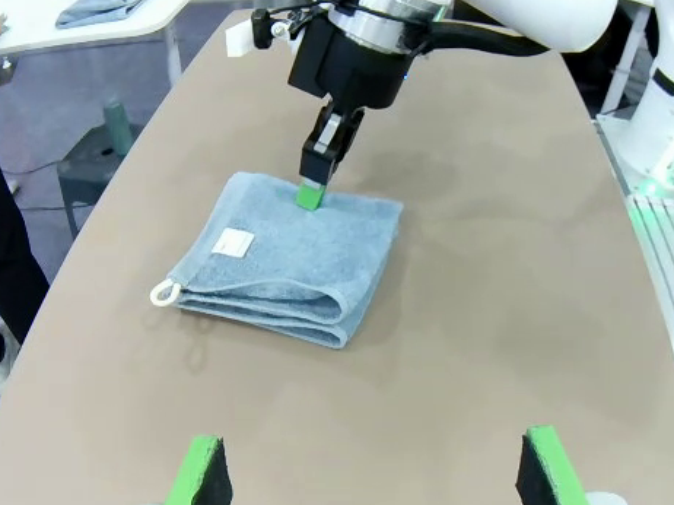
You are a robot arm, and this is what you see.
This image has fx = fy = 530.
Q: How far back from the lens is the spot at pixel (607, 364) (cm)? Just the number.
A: 41.2
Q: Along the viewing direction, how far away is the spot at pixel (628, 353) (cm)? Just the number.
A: 41.8
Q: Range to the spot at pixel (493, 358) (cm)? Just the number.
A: 41.8
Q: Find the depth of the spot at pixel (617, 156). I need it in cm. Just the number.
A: 84.4
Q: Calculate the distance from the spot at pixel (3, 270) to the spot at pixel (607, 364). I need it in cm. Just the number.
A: 111.0
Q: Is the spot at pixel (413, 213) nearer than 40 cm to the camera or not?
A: nope
